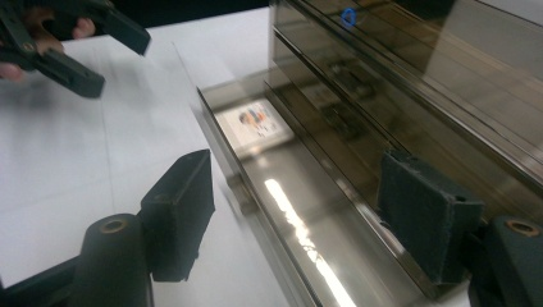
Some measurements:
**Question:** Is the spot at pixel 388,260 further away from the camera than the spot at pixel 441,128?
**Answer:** Yes.

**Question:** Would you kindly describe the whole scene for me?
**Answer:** A smoky, see-through drawer unit sits on a white surface with one drawer pulled open, and a small white item with a colourful design lies inside it. Two dark gripper fingers reach in from the bottom of the view. At the upper left, another dark gripper-like device is visible with part of a hand beside it.

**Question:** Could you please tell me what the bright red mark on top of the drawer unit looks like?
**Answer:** The mark on top of the unit is actually blue rather than red, and it looks like a small loop.

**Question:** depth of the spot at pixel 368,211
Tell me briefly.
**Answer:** 20.0 cm, roughly.

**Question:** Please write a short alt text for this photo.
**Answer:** A robot gripper's dark fingers frame an open, see-through drawer with a small white item inside, on a white surface.

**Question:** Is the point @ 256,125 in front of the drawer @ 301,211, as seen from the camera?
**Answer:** No.

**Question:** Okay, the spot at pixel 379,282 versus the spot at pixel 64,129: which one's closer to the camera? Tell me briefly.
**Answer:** Going with the spot at pixel 379,282.

